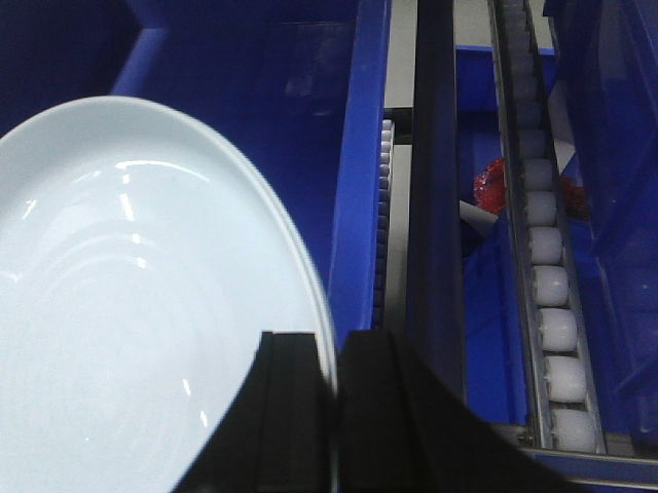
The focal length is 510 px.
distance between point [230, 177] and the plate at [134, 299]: 5.6 centimeters
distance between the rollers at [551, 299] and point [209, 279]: 31.0 centimeters
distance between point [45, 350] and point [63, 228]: 4.3 centimeters
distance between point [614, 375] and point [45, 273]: 33.3 centimeters
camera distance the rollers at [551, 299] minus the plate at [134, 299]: 22.0 centimeters
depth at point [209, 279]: 16.2 centimeters
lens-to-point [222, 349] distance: 15.4 centimeters
